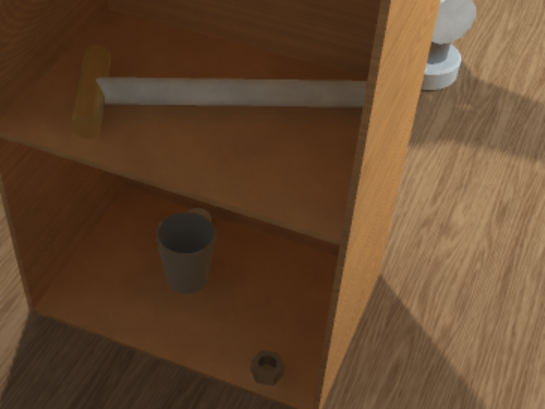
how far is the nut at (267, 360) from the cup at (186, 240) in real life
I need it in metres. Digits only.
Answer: 0.179
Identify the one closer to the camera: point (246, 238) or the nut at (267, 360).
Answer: nut at (267, 360)
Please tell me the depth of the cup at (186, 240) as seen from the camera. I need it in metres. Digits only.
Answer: 1.009
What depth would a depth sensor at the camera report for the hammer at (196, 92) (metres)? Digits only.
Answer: 0.810
